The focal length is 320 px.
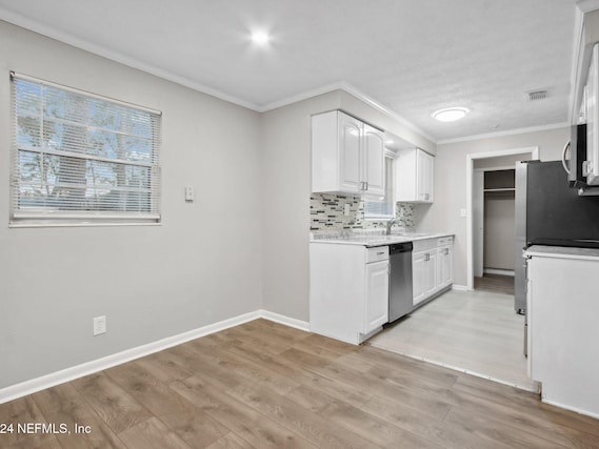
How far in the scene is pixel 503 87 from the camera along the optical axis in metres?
3.15

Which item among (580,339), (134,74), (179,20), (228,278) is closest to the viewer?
(580,339)

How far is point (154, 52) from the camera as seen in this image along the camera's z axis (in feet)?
8.52

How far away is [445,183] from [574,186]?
2.72 metres

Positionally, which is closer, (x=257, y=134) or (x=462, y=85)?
(x=462, y=85)

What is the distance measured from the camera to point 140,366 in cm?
257

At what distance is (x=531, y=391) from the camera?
2.08m

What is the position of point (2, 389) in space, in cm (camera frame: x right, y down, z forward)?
(-189, 105, 211)

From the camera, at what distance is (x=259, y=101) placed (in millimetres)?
3610

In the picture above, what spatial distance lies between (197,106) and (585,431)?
3.76m

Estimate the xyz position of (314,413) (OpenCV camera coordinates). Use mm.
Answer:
(90, 1136, 1914)

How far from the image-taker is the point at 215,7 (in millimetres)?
2052

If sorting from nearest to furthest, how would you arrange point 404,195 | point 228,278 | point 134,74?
point 134,74 < point 228,278 < point 404,195

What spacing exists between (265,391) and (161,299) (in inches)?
52.5

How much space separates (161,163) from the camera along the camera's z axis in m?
2.91

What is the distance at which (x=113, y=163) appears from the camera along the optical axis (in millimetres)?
2642

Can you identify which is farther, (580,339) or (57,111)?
(57,111)

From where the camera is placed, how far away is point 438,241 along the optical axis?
452 centimetres

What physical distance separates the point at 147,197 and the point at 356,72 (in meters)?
2.18

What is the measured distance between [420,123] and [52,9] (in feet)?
13.2

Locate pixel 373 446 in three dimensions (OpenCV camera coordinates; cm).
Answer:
(38, 114, 162)

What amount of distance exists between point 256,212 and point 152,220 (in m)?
1.20

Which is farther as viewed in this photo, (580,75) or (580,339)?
(580,75)
